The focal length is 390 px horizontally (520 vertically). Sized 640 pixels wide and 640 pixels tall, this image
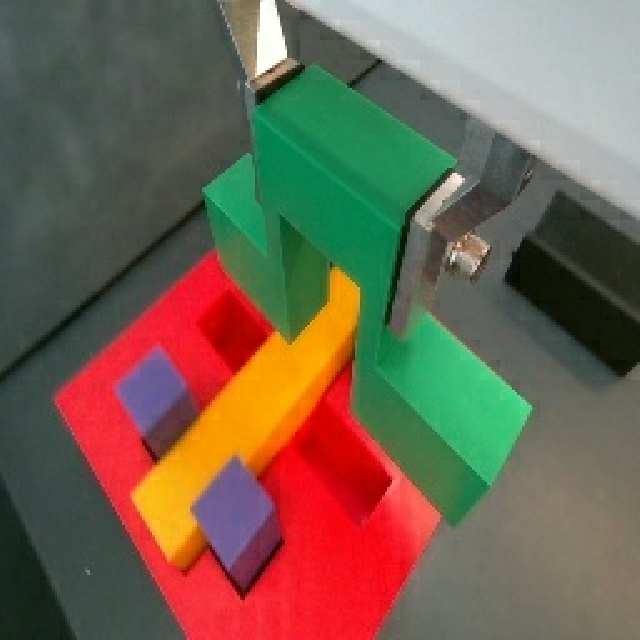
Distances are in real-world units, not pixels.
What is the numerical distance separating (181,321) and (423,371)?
8.07 inches

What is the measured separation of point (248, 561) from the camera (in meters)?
0.198

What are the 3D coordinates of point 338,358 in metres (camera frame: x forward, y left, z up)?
(0.268, -0.018, -0.018)

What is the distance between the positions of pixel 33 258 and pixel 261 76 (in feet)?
1.000

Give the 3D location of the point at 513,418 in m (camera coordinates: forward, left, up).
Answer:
(0.144, -0.074, -0.027)

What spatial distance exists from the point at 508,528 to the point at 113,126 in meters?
0.428

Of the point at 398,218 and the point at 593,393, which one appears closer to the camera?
the point at 398,218

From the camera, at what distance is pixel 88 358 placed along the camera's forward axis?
0.346 meters

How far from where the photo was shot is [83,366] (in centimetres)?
34.4

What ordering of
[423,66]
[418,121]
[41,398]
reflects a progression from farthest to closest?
[418,121]
[41,398]
[423,66]

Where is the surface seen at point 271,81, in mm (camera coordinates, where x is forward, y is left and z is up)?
(136, 14, 63)

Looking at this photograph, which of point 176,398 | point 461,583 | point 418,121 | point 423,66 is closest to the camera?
point 423,66

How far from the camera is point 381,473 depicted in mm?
260

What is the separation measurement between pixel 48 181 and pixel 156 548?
0.265m

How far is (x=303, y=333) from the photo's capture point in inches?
10.36

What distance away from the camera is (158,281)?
38.3 centimetres

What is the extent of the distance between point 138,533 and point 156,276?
0.677ft

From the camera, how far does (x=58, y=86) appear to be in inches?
13.43

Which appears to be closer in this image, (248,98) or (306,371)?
(248,98)

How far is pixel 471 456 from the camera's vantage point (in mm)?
138

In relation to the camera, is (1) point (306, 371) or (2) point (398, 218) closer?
(2) point (398, 218)

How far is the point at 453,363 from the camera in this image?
154mm

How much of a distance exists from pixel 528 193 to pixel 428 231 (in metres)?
0.409
